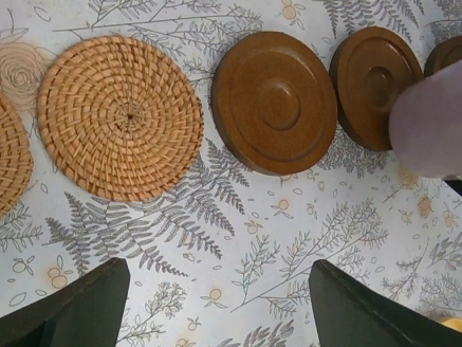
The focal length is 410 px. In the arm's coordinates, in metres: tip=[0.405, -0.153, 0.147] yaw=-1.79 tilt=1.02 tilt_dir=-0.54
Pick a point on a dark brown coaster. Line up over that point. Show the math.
Dark brown coaster: at (374, 66)
Where the gripper would land: (125, 256)
Offset right in the image ≈ 0.212 m
Offset up in the image ≈ 0.163 m
Image right, in the arm's axes = (cos(yaw), sin(yaw)) = (cos(-1.79), sin(-1.79)) = (-0.217, -0.976)
Image up, in the arm's axes = (-sin(yaw), cos(yaw)) = (0.976, -0.217)
Move = offset right · image right + offset up · image up = 0.212 · (-0.217, -0.976) + 0.163 · (0.976, -0.217) = (0.113, -0.242) m
Target = tip + move = (0.405, -0.153) + (0.113, -0.242) = (0.518, -0.395) m
Distance to move = √(0.113² + (-0.242)²) = 0.267 m
Already lined up (within 0.02 m)? 0.267 ≥ 0.02, so no
